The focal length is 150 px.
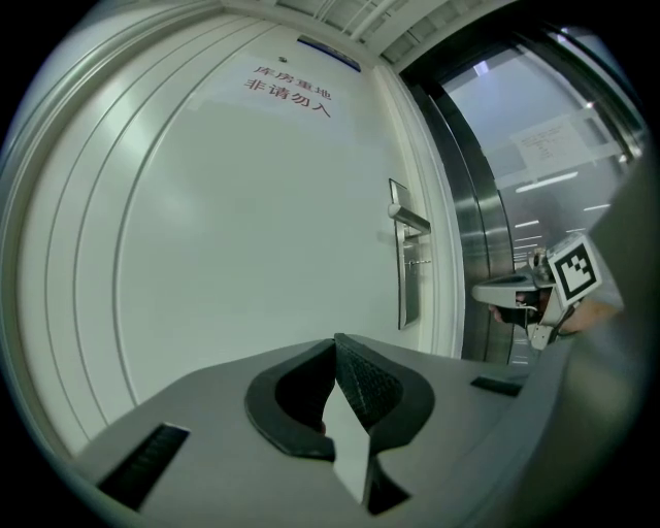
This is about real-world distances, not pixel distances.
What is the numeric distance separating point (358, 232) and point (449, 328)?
33.7 centimetres

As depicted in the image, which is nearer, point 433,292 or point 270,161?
point 270,161

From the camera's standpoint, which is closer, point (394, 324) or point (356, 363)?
point (356, 363)

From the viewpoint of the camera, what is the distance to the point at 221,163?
15.4 centimetres

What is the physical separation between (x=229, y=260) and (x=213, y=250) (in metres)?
0.021

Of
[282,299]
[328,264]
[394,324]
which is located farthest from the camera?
[394,324]

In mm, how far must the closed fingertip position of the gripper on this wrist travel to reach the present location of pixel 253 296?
113

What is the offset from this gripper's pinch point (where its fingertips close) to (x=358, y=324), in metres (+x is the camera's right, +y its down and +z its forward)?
(0.033, 0.046, 0.125)

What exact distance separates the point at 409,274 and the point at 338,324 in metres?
0.192

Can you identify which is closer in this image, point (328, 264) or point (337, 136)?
point (328, 264)

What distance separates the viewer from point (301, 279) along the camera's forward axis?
197 millimetres

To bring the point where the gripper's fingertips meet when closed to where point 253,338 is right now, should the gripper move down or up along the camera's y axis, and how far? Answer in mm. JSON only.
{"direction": "down", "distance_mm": 35}

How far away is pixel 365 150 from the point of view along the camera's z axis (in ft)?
0.986

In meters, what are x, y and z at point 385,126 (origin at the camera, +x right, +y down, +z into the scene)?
(0.160, -0.416, 0.372)

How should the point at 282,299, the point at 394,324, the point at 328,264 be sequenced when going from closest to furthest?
the point at 282,299 → the point at 328,264 → the point at 394,324

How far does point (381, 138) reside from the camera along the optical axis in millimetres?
344

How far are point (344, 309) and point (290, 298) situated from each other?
0.085 metres

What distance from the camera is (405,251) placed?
1.017ft

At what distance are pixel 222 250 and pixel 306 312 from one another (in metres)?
0.127

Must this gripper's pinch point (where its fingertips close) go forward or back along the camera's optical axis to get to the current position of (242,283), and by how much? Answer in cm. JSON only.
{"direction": "forward", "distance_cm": 5.0}

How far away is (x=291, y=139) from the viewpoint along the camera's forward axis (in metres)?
0.209

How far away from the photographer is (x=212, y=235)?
0.147 m

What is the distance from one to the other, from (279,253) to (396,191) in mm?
297

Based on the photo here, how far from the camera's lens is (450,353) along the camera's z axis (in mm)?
314

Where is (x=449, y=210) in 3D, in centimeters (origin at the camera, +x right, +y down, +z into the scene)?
(33.6, -14.8, 37.6)

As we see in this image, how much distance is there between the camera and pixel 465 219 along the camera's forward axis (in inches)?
19.01

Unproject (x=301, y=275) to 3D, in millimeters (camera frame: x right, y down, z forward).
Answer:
(-40, 18, 197)
